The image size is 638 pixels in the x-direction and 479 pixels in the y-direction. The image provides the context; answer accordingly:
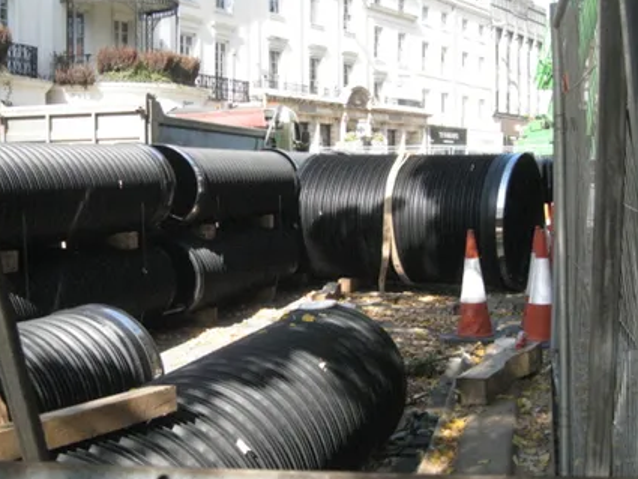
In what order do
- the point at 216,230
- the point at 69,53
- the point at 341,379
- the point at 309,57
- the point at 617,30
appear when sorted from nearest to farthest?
the point at 617,30, the point at 341,379, the point at 216,230, the point at 69,53, the point at 309,57

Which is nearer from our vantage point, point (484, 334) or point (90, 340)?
point (90, 340)

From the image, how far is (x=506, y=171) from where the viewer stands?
34.2ft

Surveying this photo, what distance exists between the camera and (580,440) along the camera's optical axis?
8.90 ft

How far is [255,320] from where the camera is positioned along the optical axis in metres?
9.78

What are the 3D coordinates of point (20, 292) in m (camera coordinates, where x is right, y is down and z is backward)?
(-2.43, 0.43, -7.05)

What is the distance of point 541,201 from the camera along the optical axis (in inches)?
477

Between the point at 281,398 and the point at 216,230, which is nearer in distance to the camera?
the point at 281,398

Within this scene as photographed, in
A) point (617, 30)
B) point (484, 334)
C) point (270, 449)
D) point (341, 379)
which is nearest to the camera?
point (617, 30)

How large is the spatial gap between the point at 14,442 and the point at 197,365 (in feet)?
4.06

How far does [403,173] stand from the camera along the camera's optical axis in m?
10.9

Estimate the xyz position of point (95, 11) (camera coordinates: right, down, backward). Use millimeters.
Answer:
(-8262, -8428, -32015)

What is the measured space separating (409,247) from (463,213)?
0.77 meters

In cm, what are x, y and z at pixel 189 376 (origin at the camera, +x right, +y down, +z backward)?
(-62, 65, -418)

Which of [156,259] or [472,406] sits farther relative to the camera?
[156,259]

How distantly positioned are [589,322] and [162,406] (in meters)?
1.94

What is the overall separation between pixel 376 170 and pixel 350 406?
6.62 m

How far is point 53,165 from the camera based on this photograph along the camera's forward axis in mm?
7434

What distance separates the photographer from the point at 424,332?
340 inches

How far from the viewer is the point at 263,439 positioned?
3799 millimetres

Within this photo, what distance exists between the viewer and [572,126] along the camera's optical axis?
332 cm

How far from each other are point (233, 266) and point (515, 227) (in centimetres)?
369

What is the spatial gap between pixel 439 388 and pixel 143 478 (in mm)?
5222
